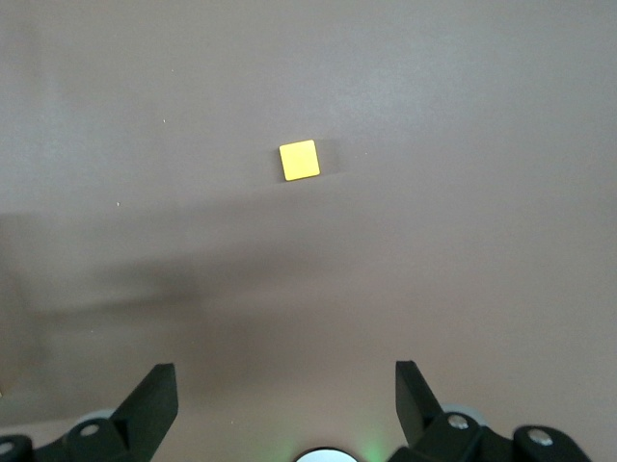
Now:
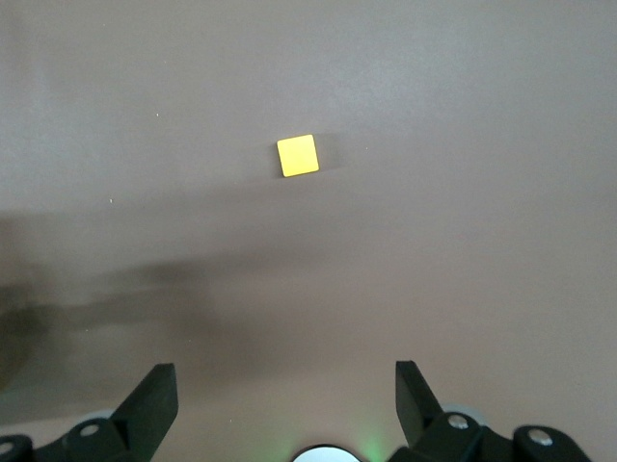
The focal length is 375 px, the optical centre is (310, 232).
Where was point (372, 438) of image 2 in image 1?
[372, 440]
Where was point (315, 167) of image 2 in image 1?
[316, 172]
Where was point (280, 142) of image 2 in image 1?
[282, 148]
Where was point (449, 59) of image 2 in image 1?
[445, 68]
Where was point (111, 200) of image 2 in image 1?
[118, 203]
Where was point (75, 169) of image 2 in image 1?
[84, 174]
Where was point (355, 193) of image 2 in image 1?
[355, 197]
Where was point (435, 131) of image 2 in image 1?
[432, 137]
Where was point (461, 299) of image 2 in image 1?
[459, 301]
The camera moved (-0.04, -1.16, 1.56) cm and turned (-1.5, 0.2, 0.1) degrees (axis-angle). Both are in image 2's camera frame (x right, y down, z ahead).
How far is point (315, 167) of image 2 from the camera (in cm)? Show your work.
Same point in image 1: (316, 172)
Lens distortion: small
Without the rotation = (316, 172) rotated by (1.5, -0.2, -0.1) degrees = (315, 162)
Shift in y = 162 - 167 = -5 px, too small to triangulate
Depth by eye ≈ 51.9 cm
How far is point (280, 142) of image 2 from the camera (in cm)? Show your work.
Same point in image 1: (282, 148)
Lens distortion: small
Without the rotation = (282, 148) rotated by (1.5, -0.2, -0.1) degrees = (280, 138)
Shift in y = 138 - 142 = -4 px, too small to triangulate
Depth by eye ≈ 51.5 cm
